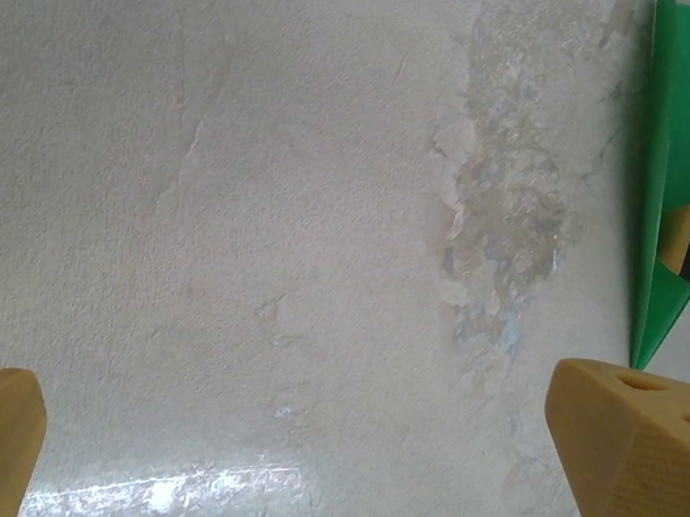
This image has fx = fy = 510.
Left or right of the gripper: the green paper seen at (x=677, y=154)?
right
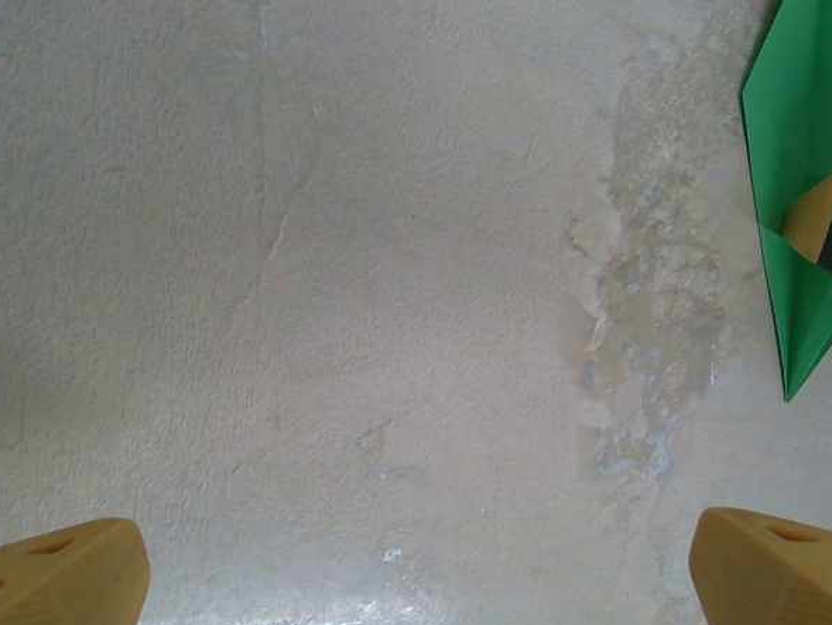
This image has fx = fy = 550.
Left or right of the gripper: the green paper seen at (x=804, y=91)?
right
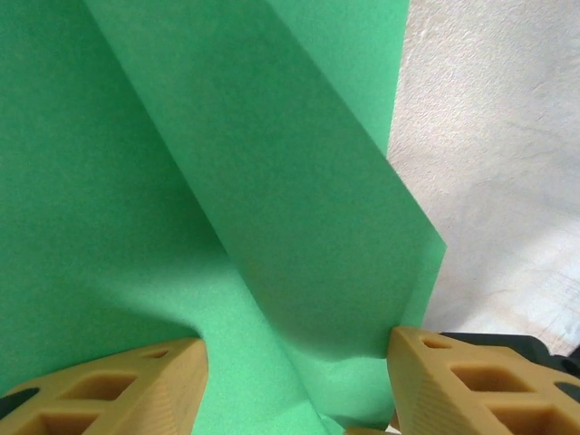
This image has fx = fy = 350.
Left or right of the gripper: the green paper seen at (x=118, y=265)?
left
